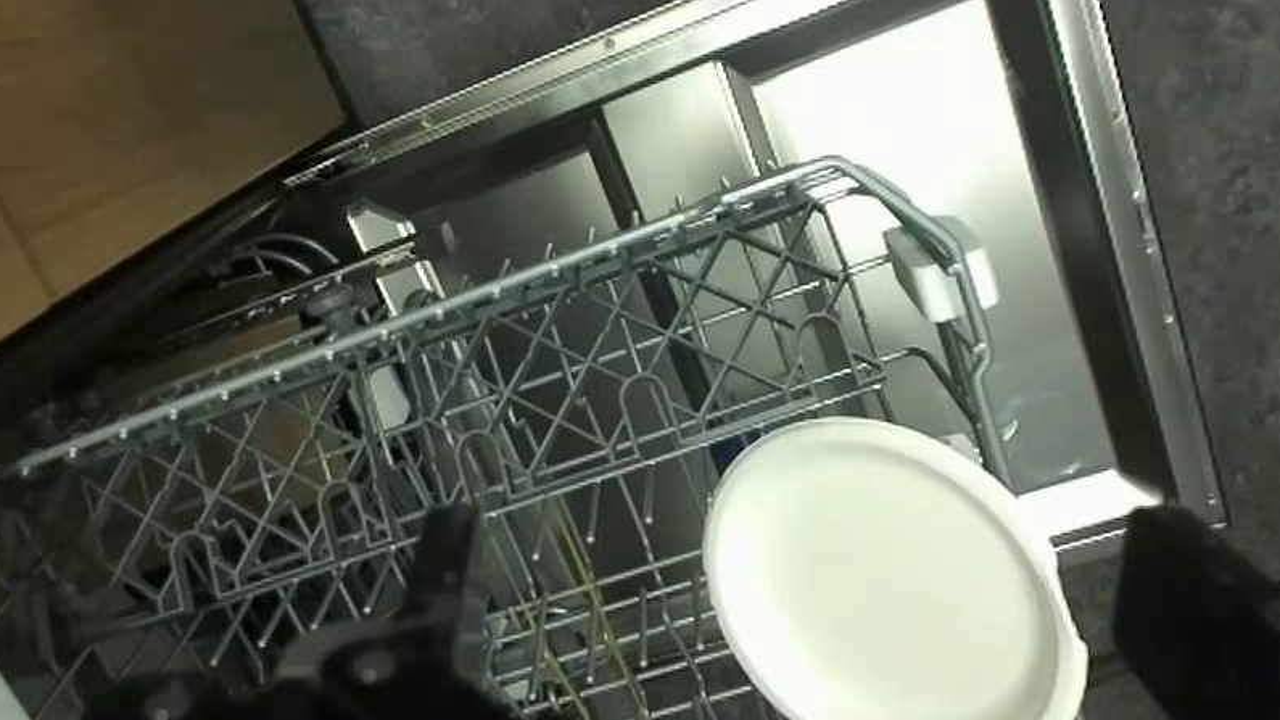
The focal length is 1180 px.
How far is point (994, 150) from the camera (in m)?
0.94
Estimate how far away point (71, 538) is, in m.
0.59
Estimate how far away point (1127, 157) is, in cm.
91.1
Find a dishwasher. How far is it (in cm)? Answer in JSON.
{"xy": [775, 215], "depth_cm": 50.0}
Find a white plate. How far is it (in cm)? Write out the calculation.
Position in the image: (883, 569)
Endpoints: (719, 484), (1072, 719)
Size in pixels = √((1072 - 719)² + (719 - 484)²) = 424 px
Real size ≈ 17.8 cm
Depth = focal length × real size / size in pixels = 1180 × 17.8 / 424 = 49.5 cm
